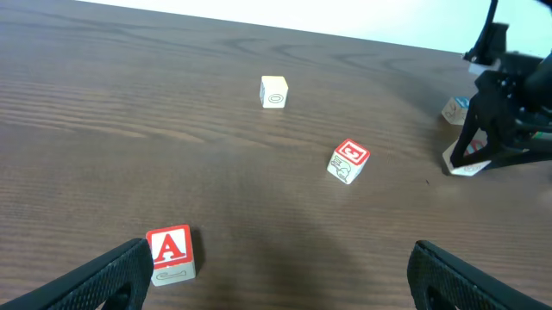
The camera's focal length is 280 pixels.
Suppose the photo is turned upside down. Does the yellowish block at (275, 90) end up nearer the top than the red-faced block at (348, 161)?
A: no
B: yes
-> A: no
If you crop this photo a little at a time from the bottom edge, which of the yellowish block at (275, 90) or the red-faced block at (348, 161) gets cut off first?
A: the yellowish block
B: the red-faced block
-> B: the red-faced block
